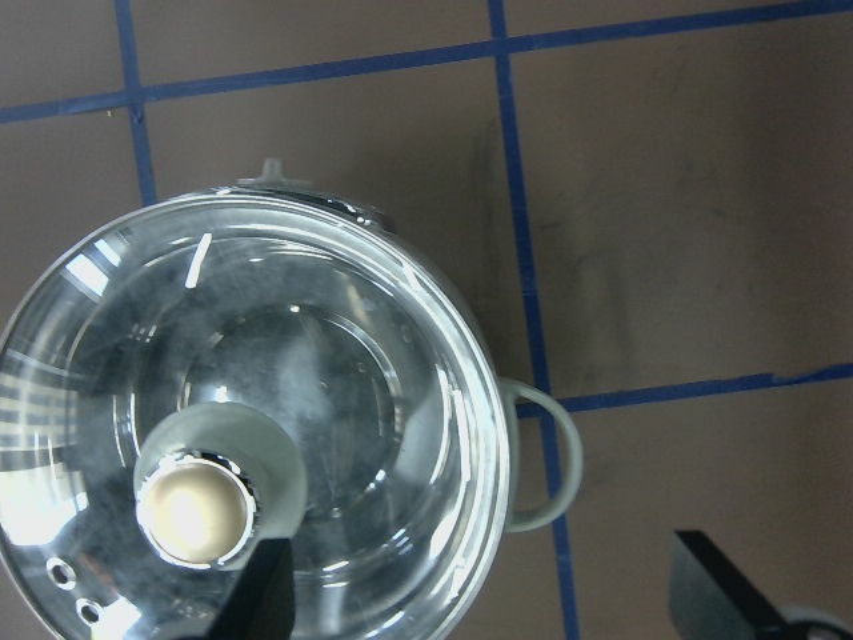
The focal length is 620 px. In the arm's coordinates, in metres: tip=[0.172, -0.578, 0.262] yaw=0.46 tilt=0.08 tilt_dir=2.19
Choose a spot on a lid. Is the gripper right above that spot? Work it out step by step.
Lid: at (259, 303)
Going straight down, the gripper lands at: (459, 438)
Error right in the image ≈ -0.104 m
Error up in the image ≈ 0.067 m
Image right, in the arm's axes = (cos(yaw), sin(yaw)) = (cos(0.46), sin(0.46)) = (0.896, 0.444)
Image up, in the arm's axes = (-sin(yaw), cos(yaw)) = (-0.444, 0.896)
Move = error right × image right + error up × image up = -0.104 × (0.896, 0.444) + 0.067 × (-0.444, 0.896) = (-0.123, 0.014) m
Goal = tip + move = (0.172, -0.578) + (-0.123, 0.014) = (0.049, -0.564) m
Distance to move = √((-0.123)² + 0.014²) = 0.124 m
Lined up (within 0.02 m)? 0.124 ≥ 0.02, so no
